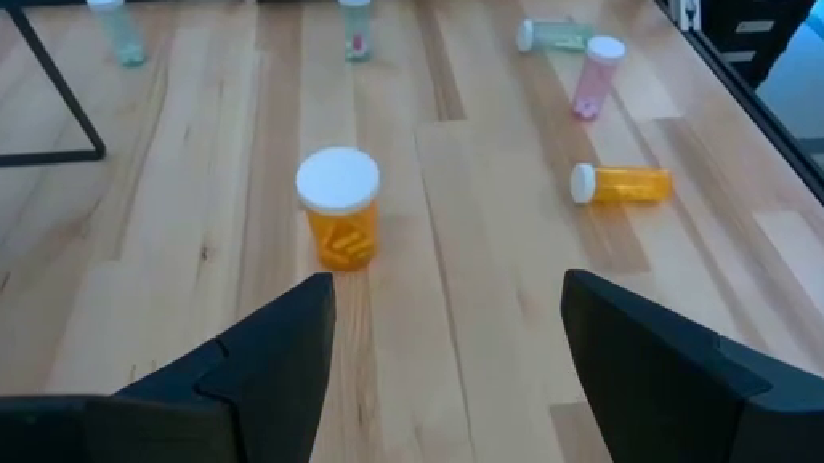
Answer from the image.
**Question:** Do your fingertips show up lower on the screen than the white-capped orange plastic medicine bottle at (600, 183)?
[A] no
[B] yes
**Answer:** B

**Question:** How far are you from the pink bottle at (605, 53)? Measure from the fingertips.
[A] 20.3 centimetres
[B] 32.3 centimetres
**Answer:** B

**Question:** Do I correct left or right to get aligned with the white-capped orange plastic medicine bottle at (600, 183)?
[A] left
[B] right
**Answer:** B

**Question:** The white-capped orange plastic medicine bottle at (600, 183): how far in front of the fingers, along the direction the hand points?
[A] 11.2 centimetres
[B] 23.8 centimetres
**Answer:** B

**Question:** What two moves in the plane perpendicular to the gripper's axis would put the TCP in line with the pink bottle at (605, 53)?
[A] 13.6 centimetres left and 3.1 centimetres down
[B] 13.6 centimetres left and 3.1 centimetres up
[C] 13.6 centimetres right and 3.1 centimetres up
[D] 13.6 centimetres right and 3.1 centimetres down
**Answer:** C

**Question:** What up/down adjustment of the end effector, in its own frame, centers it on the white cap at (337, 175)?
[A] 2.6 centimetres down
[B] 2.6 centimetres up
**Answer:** A

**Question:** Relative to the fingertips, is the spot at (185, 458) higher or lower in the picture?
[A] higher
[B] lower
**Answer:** B

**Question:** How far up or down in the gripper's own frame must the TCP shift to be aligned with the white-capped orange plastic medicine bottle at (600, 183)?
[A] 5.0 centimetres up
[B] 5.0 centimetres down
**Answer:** B

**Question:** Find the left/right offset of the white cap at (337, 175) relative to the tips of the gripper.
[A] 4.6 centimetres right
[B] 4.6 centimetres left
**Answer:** B

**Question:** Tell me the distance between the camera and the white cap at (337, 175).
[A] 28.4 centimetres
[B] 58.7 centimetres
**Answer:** A

